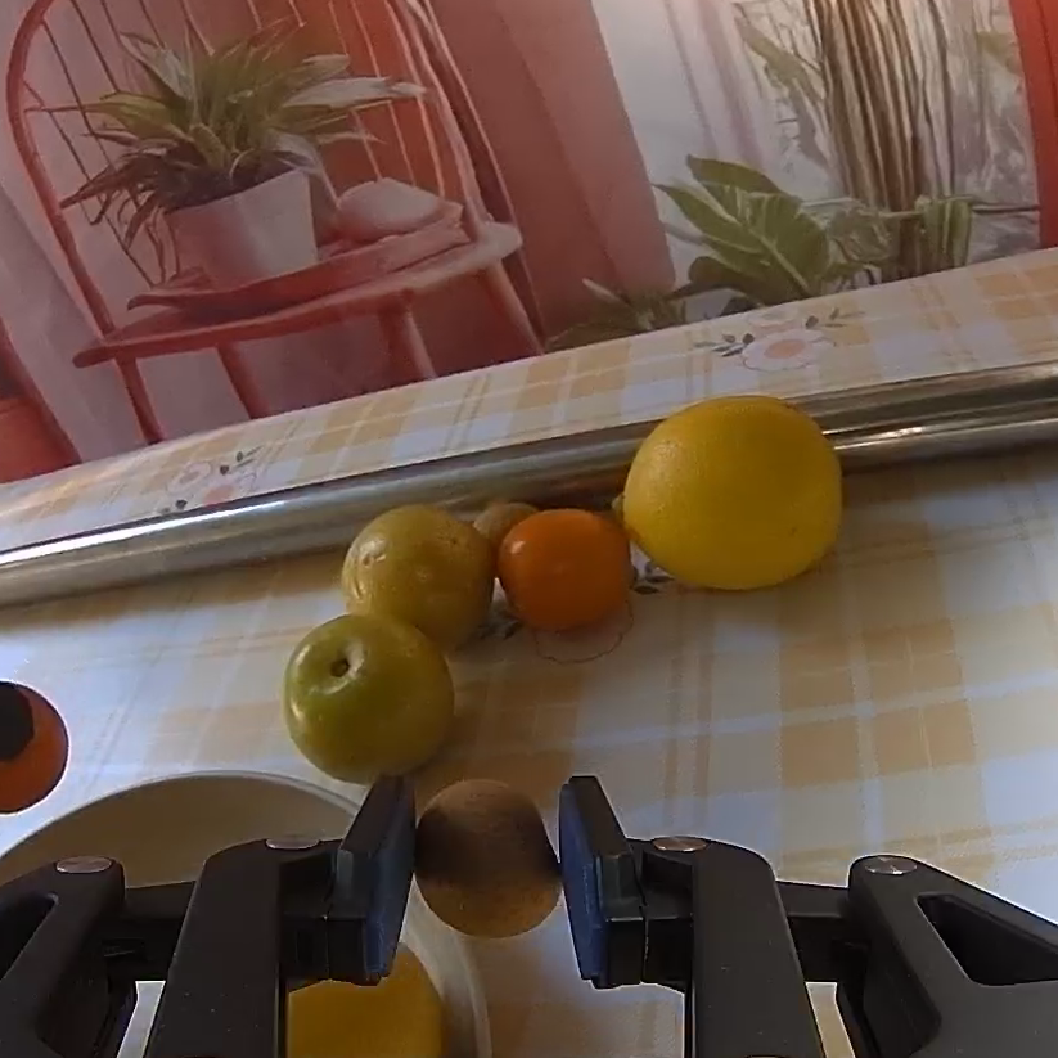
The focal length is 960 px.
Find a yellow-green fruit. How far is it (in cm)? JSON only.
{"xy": [419, 567], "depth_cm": 27.8}
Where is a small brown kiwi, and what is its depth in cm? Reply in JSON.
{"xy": [484, 852], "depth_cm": 12.9}
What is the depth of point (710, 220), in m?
0.66
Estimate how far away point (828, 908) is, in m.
0.09
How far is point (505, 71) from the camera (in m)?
0.62
